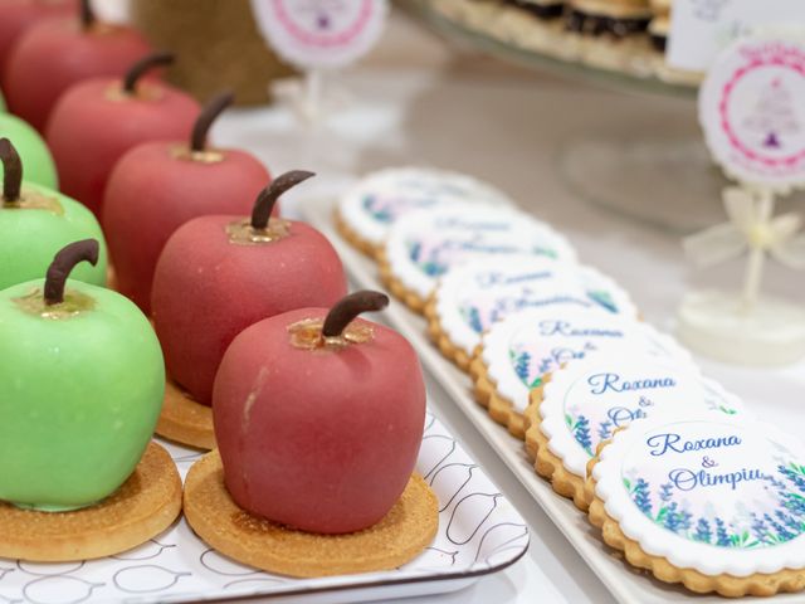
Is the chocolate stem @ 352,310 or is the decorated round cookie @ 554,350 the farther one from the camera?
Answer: The decorated round cookie is further.
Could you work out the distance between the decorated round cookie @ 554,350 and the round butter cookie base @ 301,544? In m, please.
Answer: About 0.13 metres.
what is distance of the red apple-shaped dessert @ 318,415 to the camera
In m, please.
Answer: 0.50 metres, roughly.
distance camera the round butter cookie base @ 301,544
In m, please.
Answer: The camera is 0.51 metres from the round butter cookie base @ 301,544.
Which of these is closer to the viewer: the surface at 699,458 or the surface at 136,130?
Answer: The surface at 699,458 is the nearer one.
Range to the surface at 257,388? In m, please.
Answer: Somewhere near 0.51 metres.
